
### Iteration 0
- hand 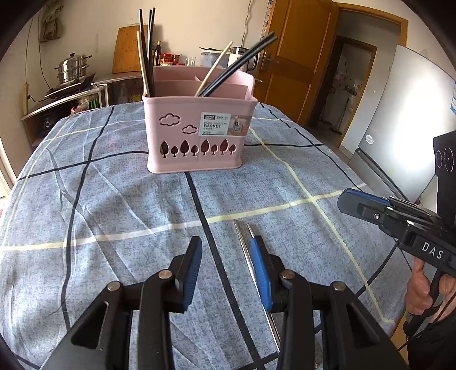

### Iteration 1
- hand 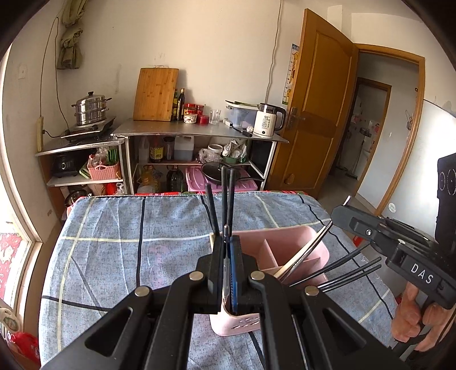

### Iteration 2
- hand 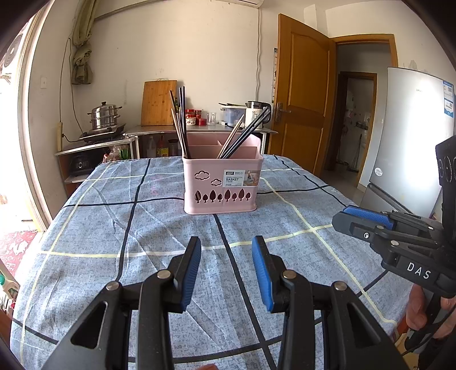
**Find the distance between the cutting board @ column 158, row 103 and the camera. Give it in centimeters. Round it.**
Approximately 133 cm

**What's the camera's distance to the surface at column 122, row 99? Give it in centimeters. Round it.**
Approximately 124 cm

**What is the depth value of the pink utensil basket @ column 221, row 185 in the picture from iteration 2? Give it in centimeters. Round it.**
Approximately 32 cm

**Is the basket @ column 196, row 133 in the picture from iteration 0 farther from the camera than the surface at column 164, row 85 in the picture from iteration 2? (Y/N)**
N

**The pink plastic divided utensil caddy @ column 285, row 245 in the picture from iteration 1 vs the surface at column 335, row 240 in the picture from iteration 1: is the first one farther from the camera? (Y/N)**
N

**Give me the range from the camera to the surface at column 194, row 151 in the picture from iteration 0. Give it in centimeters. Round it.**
Approximately 24 cm

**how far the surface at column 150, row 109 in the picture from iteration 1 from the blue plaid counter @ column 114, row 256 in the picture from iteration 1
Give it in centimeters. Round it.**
Approximately 121 cm

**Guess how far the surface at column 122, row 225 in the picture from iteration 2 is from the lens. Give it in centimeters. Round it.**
Approximately 27 cm

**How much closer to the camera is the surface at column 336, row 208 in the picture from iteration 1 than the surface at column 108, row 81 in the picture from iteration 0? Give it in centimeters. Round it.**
59 cm

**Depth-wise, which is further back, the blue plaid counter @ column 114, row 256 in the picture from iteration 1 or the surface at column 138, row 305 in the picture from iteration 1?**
The blue plaid counter @ column 114, row 256 in the picture from iteration 1

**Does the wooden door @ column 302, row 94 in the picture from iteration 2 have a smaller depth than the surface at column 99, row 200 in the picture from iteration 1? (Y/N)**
N

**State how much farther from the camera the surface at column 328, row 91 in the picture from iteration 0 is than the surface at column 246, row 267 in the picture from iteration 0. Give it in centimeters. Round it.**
Approximately 228 cm

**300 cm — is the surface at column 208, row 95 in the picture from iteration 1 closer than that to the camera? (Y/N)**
Y

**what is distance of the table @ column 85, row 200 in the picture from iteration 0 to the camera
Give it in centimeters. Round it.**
Approximately 17 cm

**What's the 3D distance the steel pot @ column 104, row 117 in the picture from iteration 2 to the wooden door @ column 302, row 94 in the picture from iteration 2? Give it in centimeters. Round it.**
Approximately 172 cm

